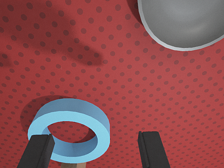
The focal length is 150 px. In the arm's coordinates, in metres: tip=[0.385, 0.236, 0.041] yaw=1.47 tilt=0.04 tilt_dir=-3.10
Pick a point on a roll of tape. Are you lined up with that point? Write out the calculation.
Roll of tape: pixel (77, 114)
Going straight down, the gripper lands at: (99, 81)
Offset right in the image ≈ -0.028 m
Offset up in the image ≈ -0.032 m
Image right, in the arm's axes = (cos(yaw), sin(yaw)) = (cos(1.47), sin(1.47)) = (0.101, 0.995)
Image up, in the arm's axes = (-sin(yaw), cos(yaw)) = (-0.995, 0.101)
Move = offset right × image right + offset up × image up = -0.028 × (0.101, 0.995) + (-0.032) × (-0.995, 0.101) = (0.029, -0.031) m
Target = tip + move = (0.385, 0.236) + (0.029, -0.031) = (0.414, 0.205) m
Distance to move = √(0.029² + (-0.031)²) = 0.042 m
Lined up (within 0.02 m)? 0.042 ≥ 0.02, so no
